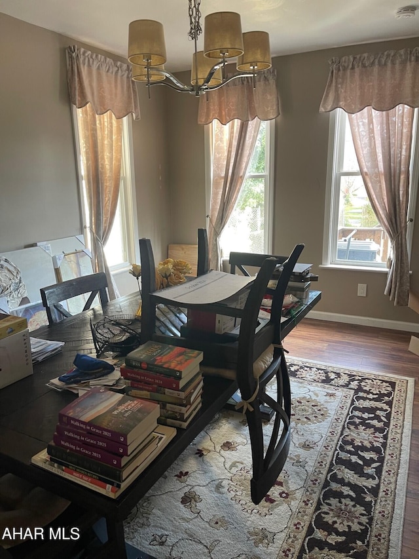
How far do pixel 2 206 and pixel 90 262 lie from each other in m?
0.86

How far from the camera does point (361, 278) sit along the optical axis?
12.5ft

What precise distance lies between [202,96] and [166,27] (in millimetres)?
1067

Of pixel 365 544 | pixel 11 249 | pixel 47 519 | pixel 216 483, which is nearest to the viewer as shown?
pixel 47 519

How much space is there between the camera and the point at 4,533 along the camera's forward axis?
3.39 ft

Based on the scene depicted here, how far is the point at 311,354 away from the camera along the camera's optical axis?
10.7ft

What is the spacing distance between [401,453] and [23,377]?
1.85 m

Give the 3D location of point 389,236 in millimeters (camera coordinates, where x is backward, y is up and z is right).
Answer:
(-3547, 381, 1613)

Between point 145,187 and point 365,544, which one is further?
point 145,187

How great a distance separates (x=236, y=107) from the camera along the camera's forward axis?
3.83 meters

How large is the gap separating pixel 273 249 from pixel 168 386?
3.22 metres

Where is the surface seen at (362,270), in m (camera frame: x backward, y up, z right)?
(-3.79, 0.09, 1.46)

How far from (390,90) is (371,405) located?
252cm

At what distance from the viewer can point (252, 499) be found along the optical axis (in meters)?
1.48

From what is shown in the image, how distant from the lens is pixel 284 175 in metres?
3.93

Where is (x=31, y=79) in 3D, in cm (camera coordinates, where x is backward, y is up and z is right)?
(-285, 144, -128)

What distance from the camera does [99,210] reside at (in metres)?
3.46

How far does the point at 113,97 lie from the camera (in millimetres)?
3457

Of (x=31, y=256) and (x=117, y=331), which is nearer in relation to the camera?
(x=117, y=331)

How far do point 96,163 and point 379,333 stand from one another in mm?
2960

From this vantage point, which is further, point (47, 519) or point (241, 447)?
point (241, 447)

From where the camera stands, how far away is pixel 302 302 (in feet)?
6.66

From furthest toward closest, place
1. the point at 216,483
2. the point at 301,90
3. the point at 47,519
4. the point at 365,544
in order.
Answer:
the point at 301,90 > the point at 216,483 > the point at 365,544 > the point at 47,519
